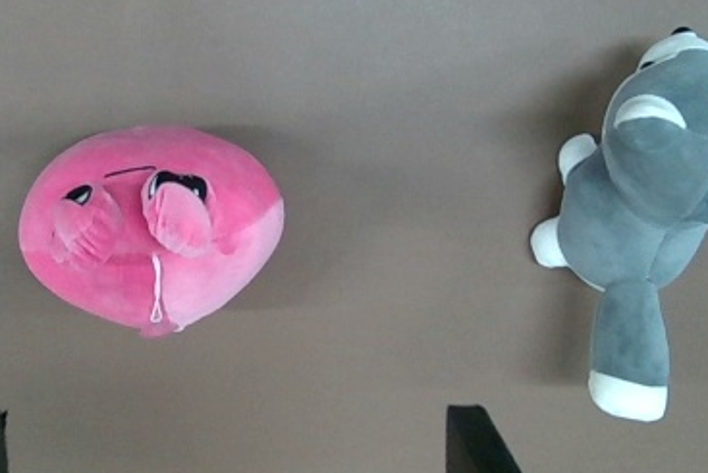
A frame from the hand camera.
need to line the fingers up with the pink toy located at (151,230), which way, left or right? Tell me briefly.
Looks like left.
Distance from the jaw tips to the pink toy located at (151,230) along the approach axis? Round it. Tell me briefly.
28cm ahead.
